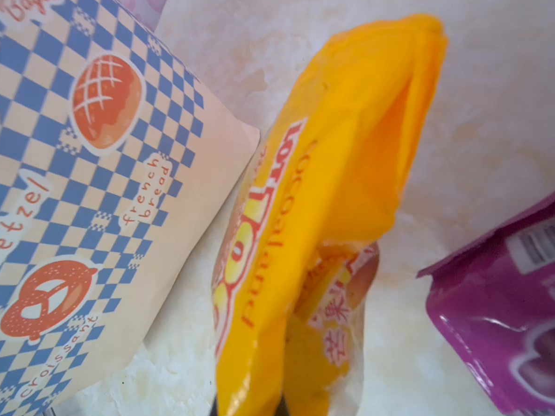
At what distance from the camera does the spot at 179,312 appear? In centimeters, please. around 34 cm
Find the distance between the spot at 112,291 and the spot at 75,281. In centimeters, please. around 4 cm
Who's closer to the camera, the spot at 112,291 or the spot at 75,281? the spot at 75,281
I wonder if the spot at 470,325 is further away from the camera than the spot at 451,190. nope
Need depth of the spot at 308,2 from the camera. In centimeters, please. around 33 cm
